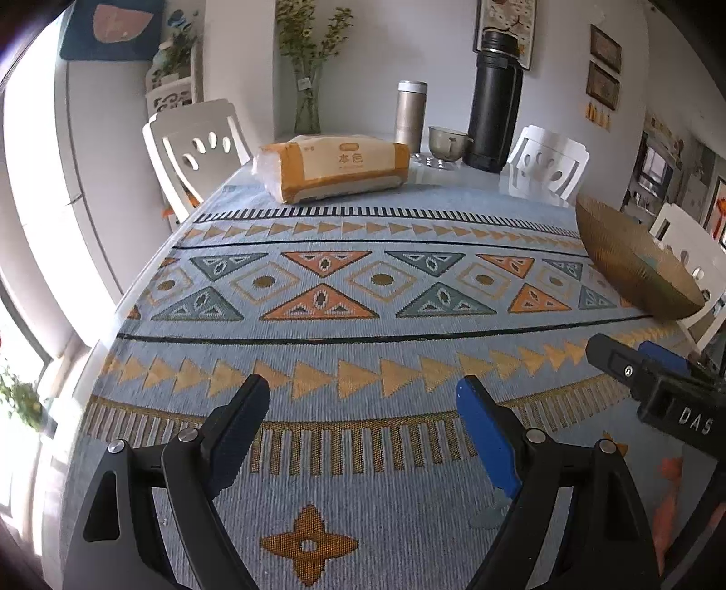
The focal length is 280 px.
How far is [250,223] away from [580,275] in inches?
16.17

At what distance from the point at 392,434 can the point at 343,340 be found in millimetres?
71

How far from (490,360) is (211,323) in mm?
202

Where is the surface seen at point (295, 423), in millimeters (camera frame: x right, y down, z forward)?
(-35, 65, 138)

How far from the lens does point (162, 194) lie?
84.7 centimetres

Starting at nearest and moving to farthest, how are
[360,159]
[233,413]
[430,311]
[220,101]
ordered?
[233,413] < [430,311] < [360,159] < [220,101]

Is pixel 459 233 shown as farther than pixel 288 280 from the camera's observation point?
Yes

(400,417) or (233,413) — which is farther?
(400,417)

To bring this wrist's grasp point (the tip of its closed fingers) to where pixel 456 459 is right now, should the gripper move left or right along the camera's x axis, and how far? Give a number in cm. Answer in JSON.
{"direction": "right", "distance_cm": 5.1}

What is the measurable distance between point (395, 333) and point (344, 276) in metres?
0.072

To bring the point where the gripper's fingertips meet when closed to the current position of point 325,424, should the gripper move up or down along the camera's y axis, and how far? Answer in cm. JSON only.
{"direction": "down", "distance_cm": 3.0}

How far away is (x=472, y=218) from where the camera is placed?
1.129ft

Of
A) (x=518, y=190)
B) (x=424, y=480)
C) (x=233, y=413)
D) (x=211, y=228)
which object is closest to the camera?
(x=233, y=413)

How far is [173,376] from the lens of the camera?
0.487ft

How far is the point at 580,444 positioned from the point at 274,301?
9.60 inches

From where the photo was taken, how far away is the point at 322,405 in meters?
0.147

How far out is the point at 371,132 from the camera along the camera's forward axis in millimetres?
882

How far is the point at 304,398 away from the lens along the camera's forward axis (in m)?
0.150

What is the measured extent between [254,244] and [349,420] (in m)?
0.201

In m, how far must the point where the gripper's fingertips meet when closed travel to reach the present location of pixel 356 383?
0.032

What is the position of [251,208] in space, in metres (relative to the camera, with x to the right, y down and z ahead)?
(-0.141, -0.122, 0.328)

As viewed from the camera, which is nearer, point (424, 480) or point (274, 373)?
point (424, 480)

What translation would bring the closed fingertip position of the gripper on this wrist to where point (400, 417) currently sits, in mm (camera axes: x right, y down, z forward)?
(23, 28, 14)

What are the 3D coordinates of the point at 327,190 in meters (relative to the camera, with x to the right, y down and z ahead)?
(-0.042, -0.143, 0.336)

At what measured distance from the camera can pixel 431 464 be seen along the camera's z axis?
12.3cm

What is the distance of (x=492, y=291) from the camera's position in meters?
0.231

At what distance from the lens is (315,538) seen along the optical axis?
0.304 ft
